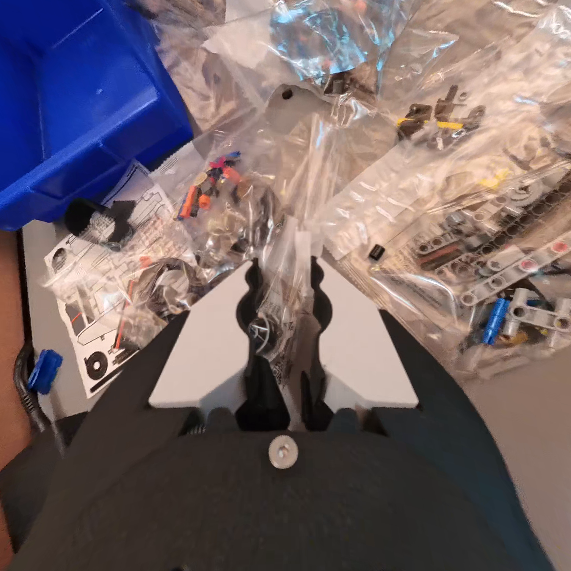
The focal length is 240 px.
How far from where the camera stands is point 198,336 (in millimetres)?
82

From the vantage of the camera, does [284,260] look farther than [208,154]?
No

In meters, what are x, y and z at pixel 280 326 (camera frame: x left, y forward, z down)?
(0.003, 0.149, 0.025)

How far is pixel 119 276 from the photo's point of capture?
0.216 m

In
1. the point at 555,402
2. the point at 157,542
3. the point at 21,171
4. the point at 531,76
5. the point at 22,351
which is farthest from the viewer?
the point at 21,171

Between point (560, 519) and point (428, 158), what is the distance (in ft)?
0.668

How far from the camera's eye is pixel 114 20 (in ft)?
0.448

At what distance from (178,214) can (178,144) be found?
8.4 centimetres

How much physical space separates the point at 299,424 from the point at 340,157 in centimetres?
18.5

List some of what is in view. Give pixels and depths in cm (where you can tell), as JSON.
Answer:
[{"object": "blue bin", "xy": [71, 102], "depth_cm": 28.5}, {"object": "black tyre", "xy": [89, 219], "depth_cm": 23.5}, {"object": "sticker sheet", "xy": [92, 318], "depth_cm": 21.6}, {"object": "clear plastic bag", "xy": [279, 309]}]

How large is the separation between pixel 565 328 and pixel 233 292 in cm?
15.5

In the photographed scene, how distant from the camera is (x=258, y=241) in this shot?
0.509 ft

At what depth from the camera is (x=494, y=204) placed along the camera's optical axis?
143mm

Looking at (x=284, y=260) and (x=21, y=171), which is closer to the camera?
(x=284, y=260)

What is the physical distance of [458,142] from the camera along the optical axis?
0.156 m

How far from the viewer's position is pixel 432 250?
5.78 inches

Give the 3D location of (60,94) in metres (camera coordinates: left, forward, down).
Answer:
(0.276, 0.294, -0.234)

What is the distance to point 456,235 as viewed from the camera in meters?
0.145
